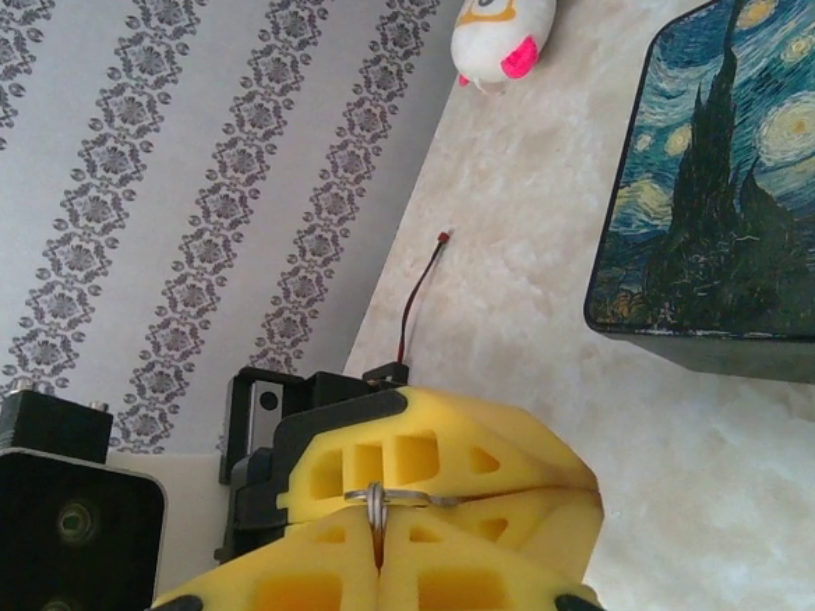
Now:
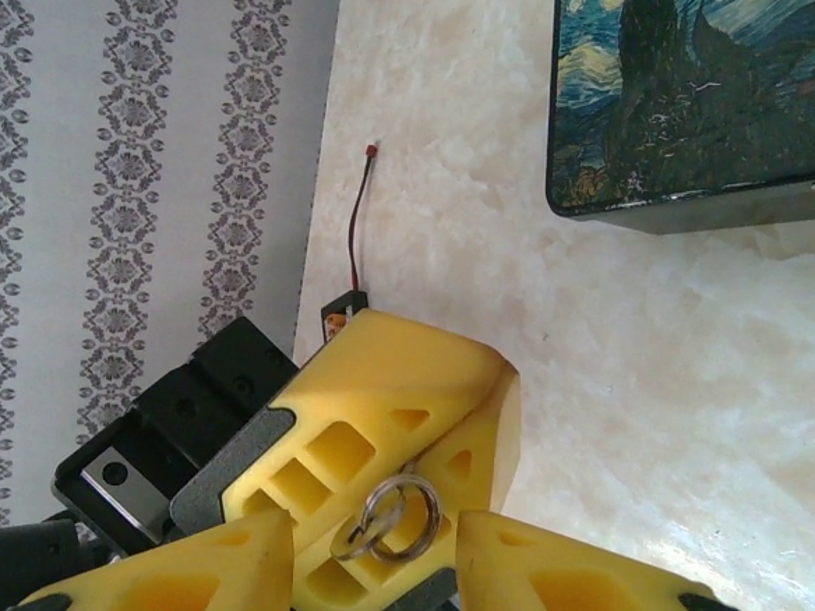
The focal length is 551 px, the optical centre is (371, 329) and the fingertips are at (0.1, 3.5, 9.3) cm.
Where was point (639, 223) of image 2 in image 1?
[675, 356]
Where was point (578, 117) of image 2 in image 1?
[626, 244]
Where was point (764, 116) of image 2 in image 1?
[793, 275]
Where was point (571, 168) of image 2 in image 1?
[611, 288]
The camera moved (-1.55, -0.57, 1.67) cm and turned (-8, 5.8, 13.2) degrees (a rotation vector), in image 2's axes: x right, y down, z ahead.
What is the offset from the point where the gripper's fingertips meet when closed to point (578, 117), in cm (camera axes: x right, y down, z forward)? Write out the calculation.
Same point in image 1: (626, 244)
Lens distortion: small
With the camera's turn undone = (626, 244) rotated by (8, -5.8, -13.2) degrees = (535, 118)
Parallax in x = 535 - 578 = -43 px
Pixels from centre = 535 - 371 = 164 px
Depth = (focal length · move right - pixels from centre · move ahead) / parallax = (551 · (-1.55) - 164 · 1.67) / (-43) = (-854.05 - 273.88) / (-43) = -1127.93 / (-43) = 26.2 cm
Right of the camera = (x - centre x) · depth / focal length = (578 - 371) · 26.2 / 551 = 9.8 cm
Down from the camera = (y - centre y) · depth / focal length = (117 - 329) · 26.2 / 551 = -10.1 cm
Offset = (right, down, depth) - fingertips = (9.8, -10.1, 26.2) - (0.1, 3.5, 9.3) = (9.7, -13.6, 16.9) cm
Between the fingers? no
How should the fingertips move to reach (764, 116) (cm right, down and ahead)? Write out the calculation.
Same point in image 1: (793, 275)
Lens distortion: small
With the camera's turn undone = (793, 275) rotated by (8, -5.8, -13.2) degrees = (693, 116)
Parallax in x = 693 - 764 = -71 px
Pixels from centre = 693 - 371 = 322 px
Depth = (focal length · move right - pixels from centre · move ahead) / parallax = (551 · (-1.55) - 322 · 1.67) / (-71) = (-854.05 - 537.74) / (-71) = -1391.79 / (-71) = 19.6 cm
Right of the camera ≈ 14.2 cm
Down from the camera ≈ -7.7 cm
Offset = (right, down, depth) - fingertips = (14.2, -7.7, 19.6) - (0.1, 3.5, 9.3) = (14.1, -11.2, 10.3) cm
Between the fingers? no
